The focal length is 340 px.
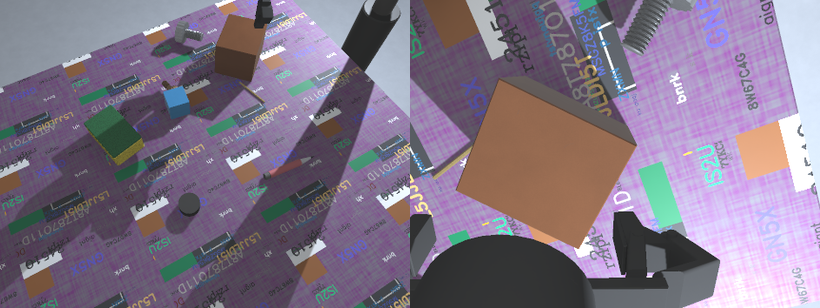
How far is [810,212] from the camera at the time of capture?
32.4 centimetres

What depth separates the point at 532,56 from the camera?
0.917 feet

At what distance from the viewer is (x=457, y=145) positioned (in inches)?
11.54

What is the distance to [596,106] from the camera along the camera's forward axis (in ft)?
0.96

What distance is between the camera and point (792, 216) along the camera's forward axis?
1.062ft

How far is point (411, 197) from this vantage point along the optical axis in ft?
0.99

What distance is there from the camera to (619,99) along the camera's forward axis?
0.29 m

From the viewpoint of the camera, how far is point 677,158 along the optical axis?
1.006ft

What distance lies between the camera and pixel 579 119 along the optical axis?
0.21 m
